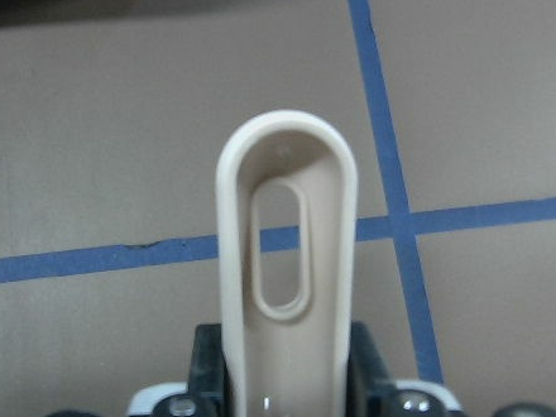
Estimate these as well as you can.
What's the depth to the beige dustpan handle at <282, 154>? Roughly is fine. Reply in plain English.
Answer: From the lens, the beige dustpan handle at <282, 154> is about 143 mm away.
Which is the far one, pixel <288, 178> or pixel <418, 132>? Reply in plain English.
Answer: Depth comparison of pixel <288, 178> and pixel <418, 132>: the farther is pixel <418, 132>.
How far is it from pixel <418, 132> over to the beige dustpan handle at <282, 154>? Roughly is fine. Reply in plain English.
Answer: Between pixel <418, 132> and the beige dustpan handle at <282, 154>, the distance is 141 mm.
Quick one: depth of pixel <501, 236>? Roughly is fine. Reply in plain English.
Answer: The range from the camera to pixel <501, 236> is 262 mm.
How far is pixel <63, 284> from pixel <3, 42>? Roughly is fine. Reply in plain English.
Answer: The actual distance between pixel <63, 284> and pixel <3, 42> is close to 110 mm.
Depth to pixel <183, 85>, please. Roughly is fine. Reply in plain English.
Answer: The distance from the camera to pixel <183, 85> is 258 mm.
